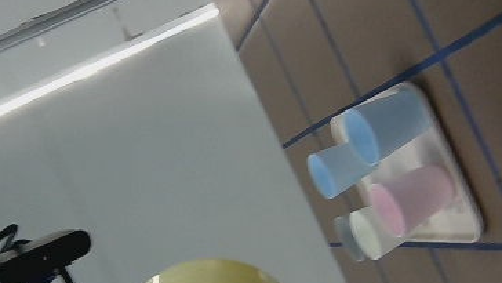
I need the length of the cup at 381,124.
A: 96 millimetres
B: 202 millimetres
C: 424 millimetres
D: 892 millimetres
A: 96 millimetres
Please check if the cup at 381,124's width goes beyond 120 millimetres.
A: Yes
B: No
B: No
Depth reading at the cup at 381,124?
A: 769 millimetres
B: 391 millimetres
A: 769 millimetres
